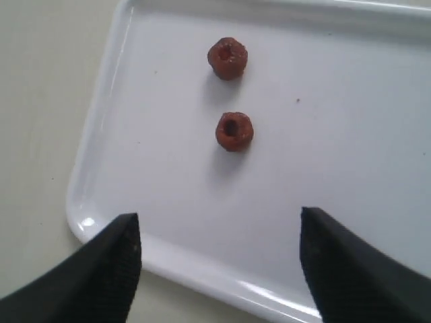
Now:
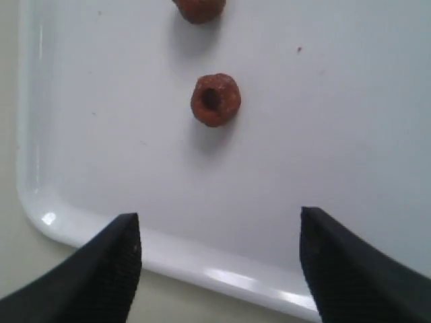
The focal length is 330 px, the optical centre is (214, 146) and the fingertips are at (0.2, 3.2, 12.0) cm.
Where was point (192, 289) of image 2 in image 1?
[200, 302]
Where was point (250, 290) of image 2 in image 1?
[254, 302]
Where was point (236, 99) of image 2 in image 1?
[250, 129]
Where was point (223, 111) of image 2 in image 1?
[240, 136]
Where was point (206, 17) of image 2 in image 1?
[232, 75]
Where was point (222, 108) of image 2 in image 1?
[239, 134]
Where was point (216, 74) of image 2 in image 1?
[236, 112]
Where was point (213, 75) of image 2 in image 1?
[234, 112]
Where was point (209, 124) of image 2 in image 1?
[228, 148]
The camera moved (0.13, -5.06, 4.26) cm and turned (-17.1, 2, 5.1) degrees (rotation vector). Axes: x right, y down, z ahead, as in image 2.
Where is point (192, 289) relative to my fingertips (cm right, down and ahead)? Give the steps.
In image 1: (200, 302)
Lens distortion: small
Corrected for the turn = (200, 302) rotated by (17.1, -2, -5.1) degrees = (199, 195)
Shift in y = 195 − 289 = -94 px
Pixels from centre = 195 − 146 = 49 px
Depth = (focal length × move down − pixels from centre × move ahead) ÷ shift = (330 × (-5.06) − 49 × 4.26) ÷ (-94) = (-1669.8 − 208.74) ÷ (-94) = -1878.54 ÷ (-94) = 20.0 cm
Right of the camera = (x − centre x) × depth ÷ focal length = (192 − 214) × 20.0 ÷ 330 = -1.3 cm
Down from the camera = (y − centre y) × depth ÷ focal length = (289 − 146) × 20.0 ÷ 330 = 8.7 cm
Offset = (right, down, depth) − fingertips = (-1.3, 8.7, 20.0) − (0.2, 3.2, 12.0) = (-1.5, 5.5, 8.0) cm
Would closing now pinch that exact spot? no
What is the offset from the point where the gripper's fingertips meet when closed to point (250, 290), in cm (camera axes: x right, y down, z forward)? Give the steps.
In image 1: (254, 302)
Lens distortion: small
Corrected for the turn = (254, 302) rotated by (17.1, -2, -5.1) degrees = (248, 190)
Shift in y = 190 − 290 = -100 px
Pixels from centre = 190 − 146 = 44 px
Depth = (focal length × move down − pixels from centre × move ahead) ÷ shift = (330 × (-5.06) − 44 × 4.26) ÷ (-100) = (-1669.8 − 187.44) ÷ (-100) = -1857.24 ÷ (-100) = 18.6 cm
Right of the camera = (x − centre x) × depth ÷ focal length = (250 − 214) × 18.6 ÷ 330 = 2.0 cm
Down from the camera = (y − centre y) × depth ÷ focal length = (290 − 146) × 18.6 ÷ 330 = 8.1 cm
Offset = (right, down, depth) − fingertips = (2.0, 8.1, 18.6) − (0.2, 3.2, 12.0) = (1.8, 4.9, 6.6) cm
Would closing now pinch that exact spot? no
